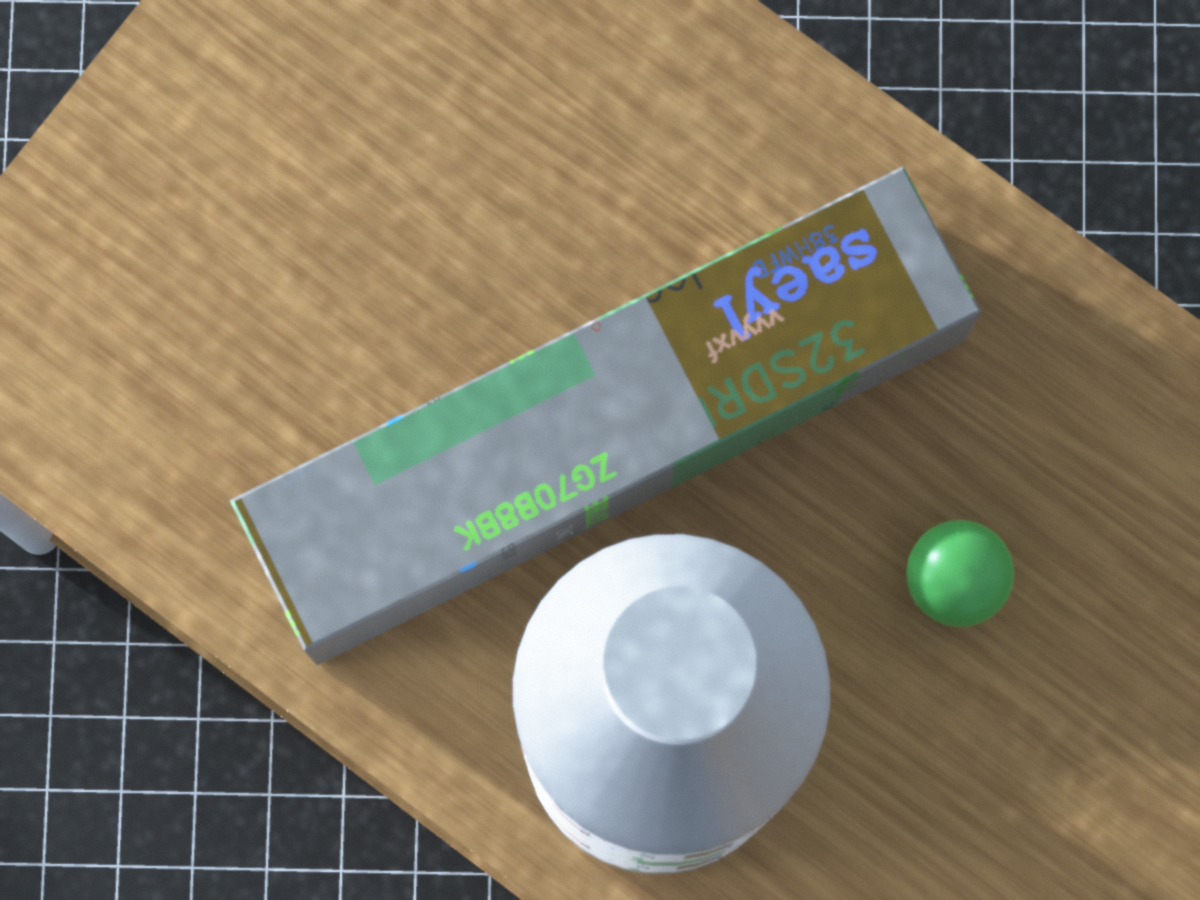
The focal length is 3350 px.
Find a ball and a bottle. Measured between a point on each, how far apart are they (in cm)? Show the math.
Ball: at (960, 573), depth ~ 84.3 cm
Bottle: at (669, 701), depth ~ 65.1 cm
Offset in the image plane ~ 7.9 cm
Depth offset = 84.3 - 65.1 = 19.2 cm
Straight-line distance = sqrt(offset in the image plane**2 + depth offset**2) = sqrt(7.9**2 + 19.2**2) = 20.8 cm
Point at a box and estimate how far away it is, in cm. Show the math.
Pixel: (607, 416)
Edge pixels: (272, 583), (946, 246)
Size in the image = sqrt((946 - 272)**2 + (583 - 246)**2) = 754 px
Actual size ~ 18.9 cm
Distance from the camera = focal length * actual size / size in the image = 3350 * 18.9 / 754 = 84.0 cm
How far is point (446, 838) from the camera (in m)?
1.157
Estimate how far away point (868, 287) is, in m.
0.842
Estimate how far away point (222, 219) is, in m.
0.885
